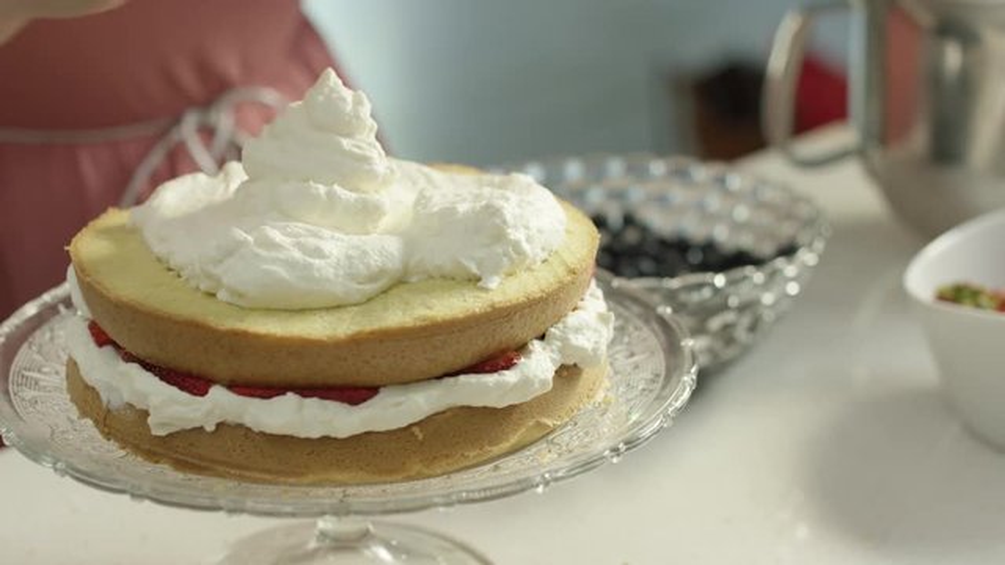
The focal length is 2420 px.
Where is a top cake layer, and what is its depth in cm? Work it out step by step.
Location: (328, 331)
Opposite edges: (93, 313), (559, 317)
Size in pixels = sqrt((559 - 93)**2 + (317 - 313)**2) = 466 px
Actual size ~ 17.1 cm
Depth = focal length * actual size / size in pixels = 2420 * 17.1 / 466 = 88.8 cm
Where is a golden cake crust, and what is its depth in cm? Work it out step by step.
Location: (344, 454)
Opposite edges: (104, 435), (594, 397)
Size in pixels = sqrt((594 - 104)**2 + (435 - 397)**2) = 491 px
Actual size ~ 18.1 cm
Depth = focal length * actual size / size in pixels = 2420 * 18.1 / 491 = 89.2 cm
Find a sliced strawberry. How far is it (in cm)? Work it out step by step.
Location: (492, 364)
Opposite edges: (454, 374), (518, 357)
Size in pixels = sqrt((518 - 454)**2 + (374 - 357)**2) = 66 px
Actual size ~ 2.5 cm
Depth = focal length * actual size / size in pixels = 2420 * 2.5 / 66 = 91.7 cm
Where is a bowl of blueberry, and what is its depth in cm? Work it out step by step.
Location: (694, 239)
Opposite edges: (509, 167), (798, 292)
Size in pixels = sqrt((798 - 509)**2 + (292 - 167)**2) = 315 px
Actual size ~ 16.2 cm
Depth = focal length * actual size / size in pixels = 2420 * 16.2 / 315 = 124.5 cm
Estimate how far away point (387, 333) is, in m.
0.87
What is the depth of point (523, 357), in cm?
90.6
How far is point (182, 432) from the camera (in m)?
0.89
